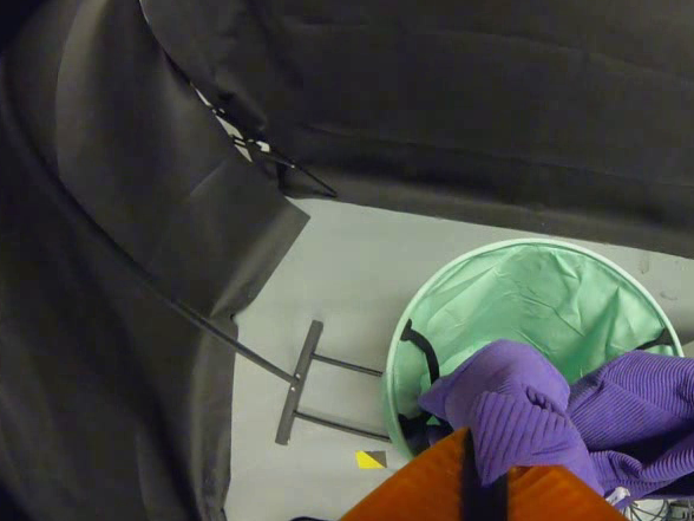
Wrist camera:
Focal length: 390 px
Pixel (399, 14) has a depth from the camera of 19.4 inches.
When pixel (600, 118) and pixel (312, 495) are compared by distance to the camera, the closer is pixel (600, 118).
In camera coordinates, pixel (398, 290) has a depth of 32.8 inches.
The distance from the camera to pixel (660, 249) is 28.2 inches.
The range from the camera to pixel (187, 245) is 31.9 inches.
